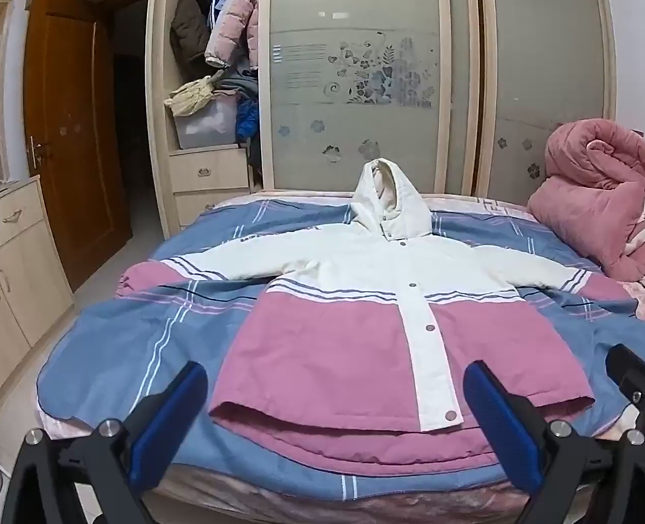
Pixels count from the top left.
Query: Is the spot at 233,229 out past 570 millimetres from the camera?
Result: Yep.
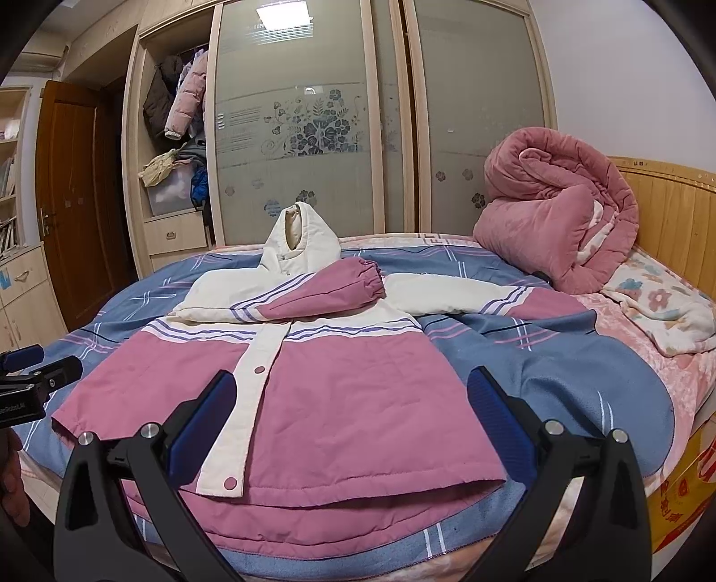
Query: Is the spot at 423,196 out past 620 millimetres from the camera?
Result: Yep.
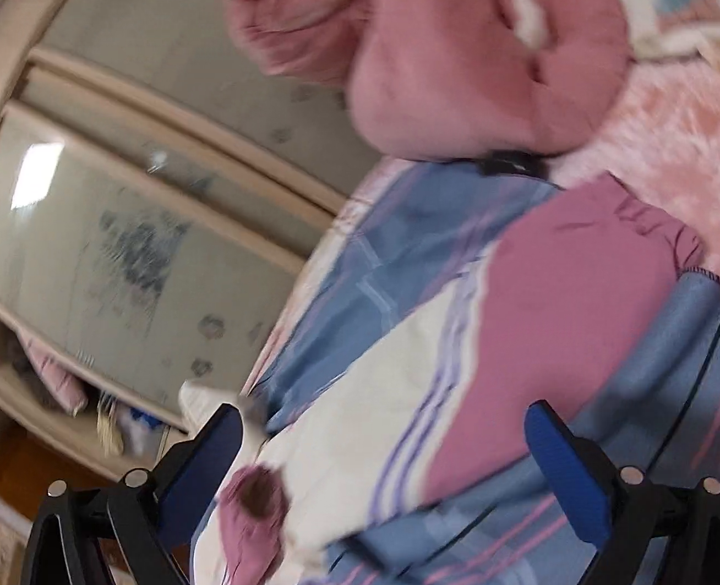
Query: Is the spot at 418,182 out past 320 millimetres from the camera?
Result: Yep.
